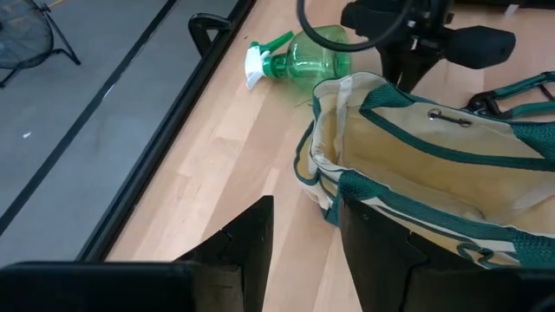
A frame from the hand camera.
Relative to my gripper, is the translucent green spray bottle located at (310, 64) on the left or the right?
Right.
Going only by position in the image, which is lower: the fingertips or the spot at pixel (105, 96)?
The fingertips.
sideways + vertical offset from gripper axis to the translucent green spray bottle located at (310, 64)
1.1 in to the right and 1.8 in up.
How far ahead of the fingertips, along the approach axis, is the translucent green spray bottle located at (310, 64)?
10.6 in.
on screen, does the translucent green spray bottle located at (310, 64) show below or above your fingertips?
Above.
